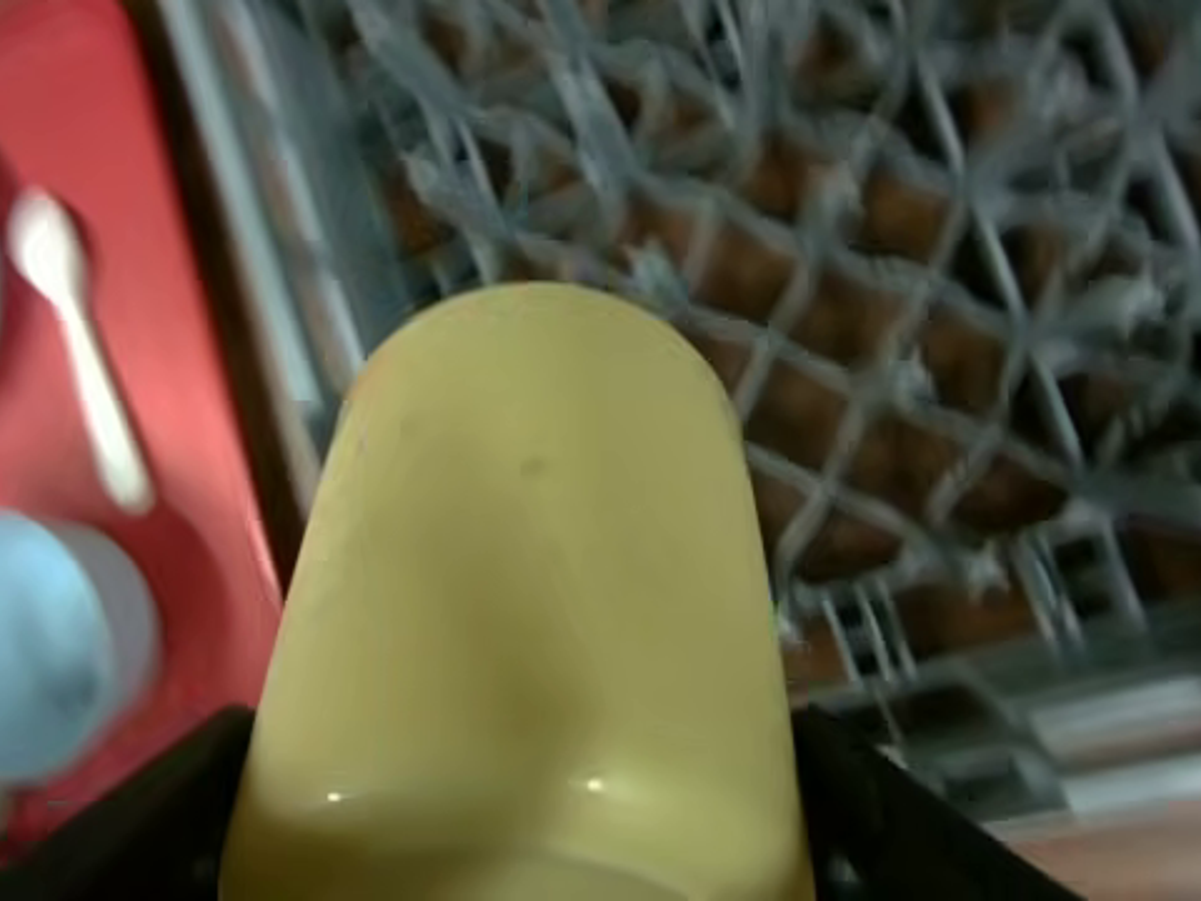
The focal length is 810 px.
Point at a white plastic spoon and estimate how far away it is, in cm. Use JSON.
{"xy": [46, 249], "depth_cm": 38.7}
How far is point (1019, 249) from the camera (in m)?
0.274
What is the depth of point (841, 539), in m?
0.295
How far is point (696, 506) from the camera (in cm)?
9.2
